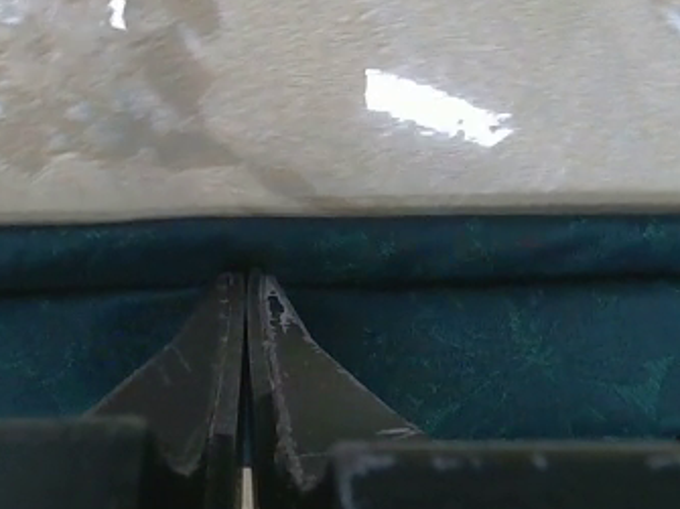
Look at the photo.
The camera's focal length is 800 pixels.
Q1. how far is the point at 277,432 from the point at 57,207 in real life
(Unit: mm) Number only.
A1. 81

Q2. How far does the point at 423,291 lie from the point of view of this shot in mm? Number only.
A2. 154

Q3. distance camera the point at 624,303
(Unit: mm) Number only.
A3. 159

